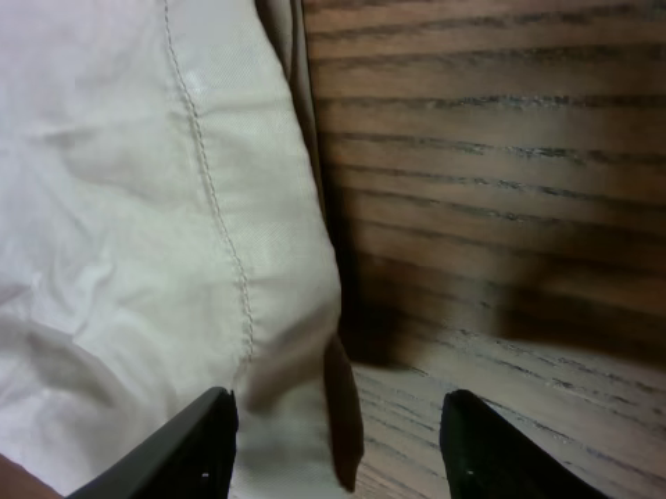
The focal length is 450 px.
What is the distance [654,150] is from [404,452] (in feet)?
0.33

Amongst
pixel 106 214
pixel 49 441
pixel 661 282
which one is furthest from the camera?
pixel 49 441

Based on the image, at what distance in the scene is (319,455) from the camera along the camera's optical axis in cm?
11.9

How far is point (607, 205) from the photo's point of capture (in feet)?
0.30

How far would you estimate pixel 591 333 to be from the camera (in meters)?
0.10

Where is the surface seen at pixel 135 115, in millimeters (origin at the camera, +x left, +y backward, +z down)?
(57, -131, -39)

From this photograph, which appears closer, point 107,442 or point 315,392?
point 315,392

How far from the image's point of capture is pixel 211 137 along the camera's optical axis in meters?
0.12

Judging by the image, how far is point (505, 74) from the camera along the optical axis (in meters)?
0.09

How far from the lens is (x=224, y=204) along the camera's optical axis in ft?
0.40

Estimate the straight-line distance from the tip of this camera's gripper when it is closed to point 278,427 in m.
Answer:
0.03

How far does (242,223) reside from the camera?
118 mm

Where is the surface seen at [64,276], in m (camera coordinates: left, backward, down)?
(0.102, -0.170, 0.010)

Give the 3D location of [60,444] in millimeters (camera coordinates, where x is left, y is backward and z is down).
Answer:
(102, -168, 73)

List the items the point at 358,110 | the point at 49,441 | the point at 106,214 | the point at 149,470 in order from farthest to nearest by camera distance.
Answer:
1. the point at 49,441
2. the point at 106,214
3. the point at 358,110
4. the point at 149,470

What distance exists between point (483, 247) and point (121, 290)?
0.12 metres

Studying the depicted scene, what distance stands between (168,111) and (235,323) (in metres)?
0.06

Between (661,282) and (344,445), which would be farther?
(344,445)

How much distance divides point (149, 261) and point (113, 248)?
0.02 meters

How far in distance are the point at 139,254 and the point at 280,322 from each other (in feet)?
0.19

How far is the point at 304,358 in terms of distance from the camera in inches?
4.62

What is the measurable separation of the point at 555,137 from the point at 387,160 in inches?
1.47

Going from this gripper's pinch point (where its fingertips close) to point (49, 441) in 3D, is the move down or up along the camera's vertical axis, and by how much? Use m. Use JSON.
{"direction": "down", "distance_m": 0.038}

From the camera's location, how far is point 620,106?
8.5 centimetres

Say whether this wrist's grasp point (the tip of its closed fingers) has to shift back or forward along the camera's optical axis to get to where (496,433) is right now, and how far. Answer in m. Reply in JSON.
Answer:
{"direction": "back", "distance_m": 0.024}

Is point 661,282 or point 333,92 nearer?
point 661,282

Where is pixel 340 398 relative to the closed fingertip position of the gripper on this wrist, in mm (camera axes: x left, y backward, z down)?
(-1, -26, 5)
